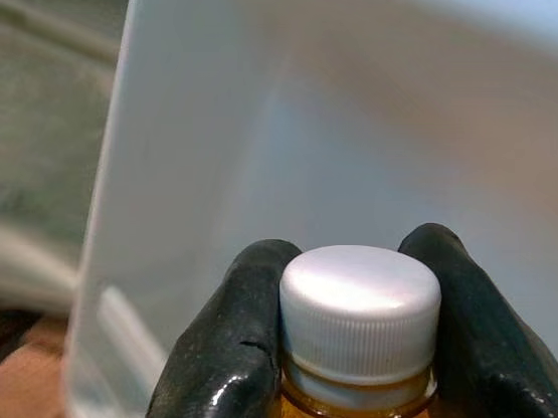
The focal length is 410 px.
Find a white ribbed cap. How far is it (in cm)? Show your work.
Pixel: (360, 304)
Edge pixels: (283, 315), (437, 315)
Size in pixels = 437 − 283 = 154 px
Physical size ≈ 2.5 cm
Distance from the camera = focal length × physical size ÷ size in pixels = 410 × 2.5 ÷ 154 = 6.7 cm
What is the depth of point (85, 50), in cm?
37.5
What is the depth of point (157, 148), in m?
0.209
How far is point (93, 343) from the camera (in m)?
0.247
